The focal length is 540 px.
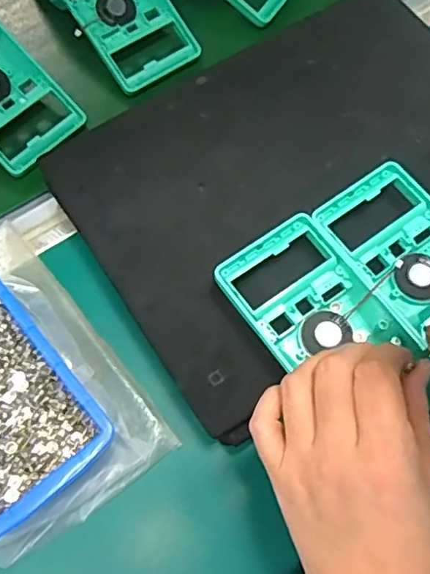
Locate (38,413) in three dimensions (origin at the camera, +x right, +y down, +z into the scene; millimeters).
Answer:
(-117, 84, 355)

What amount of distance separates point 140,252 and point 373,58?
0.832 feet

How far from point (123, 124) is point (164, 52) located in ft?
0.38

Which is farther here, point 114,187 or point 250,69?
point 250,69

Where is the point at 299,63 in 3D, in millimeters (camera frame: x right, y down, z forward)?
(68, -180, 447)

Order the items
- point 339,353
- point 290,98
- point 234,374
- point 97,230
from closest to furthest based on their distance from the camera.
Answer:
point 339,353
point 234,374
point 97,230
point 290,98

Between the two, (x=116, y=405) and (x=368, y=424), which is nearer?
(x=368, y=424)

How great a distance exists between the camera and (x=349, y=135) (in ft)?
1.40

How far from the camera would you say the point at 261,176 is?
41.4 centimetres

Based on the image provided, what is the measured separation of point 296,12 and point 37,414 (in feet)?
1.58

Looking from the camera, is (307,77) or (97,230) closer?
(97,230)

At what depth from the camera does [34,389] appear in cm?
35.9

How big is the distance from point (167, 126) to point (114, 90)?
97mm

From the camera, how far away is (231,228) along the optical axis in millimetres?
395

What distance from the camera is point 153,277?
0.37m

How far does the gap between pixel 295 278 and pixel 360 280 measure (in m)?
0.04

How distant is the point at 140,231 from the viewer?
37.8 cm

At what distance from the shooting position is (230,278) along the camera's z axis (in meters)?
0.36

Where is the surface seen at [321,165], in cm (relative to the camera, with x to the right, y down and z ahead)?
(8.1, -9.3, 42.0)

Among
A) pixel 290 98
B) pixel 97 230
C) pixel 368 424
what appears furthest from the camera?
pixel 290 98

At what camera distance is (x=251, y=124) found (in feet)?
1.39

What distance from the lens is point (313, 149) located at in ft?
1.39

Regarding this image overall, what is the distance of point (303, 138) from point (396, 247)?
113mm
